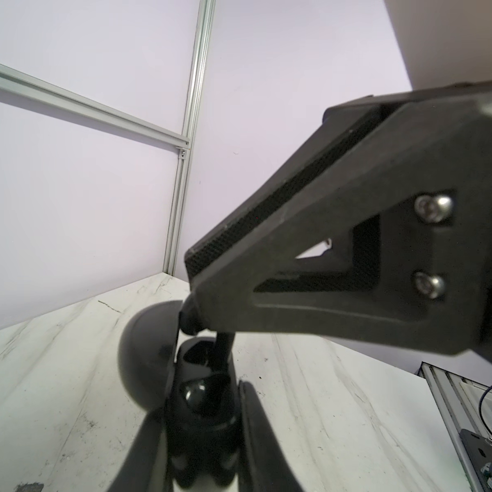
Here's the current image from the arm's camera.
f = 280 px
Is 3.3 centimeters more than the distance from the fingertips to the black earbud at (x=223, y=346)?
yes

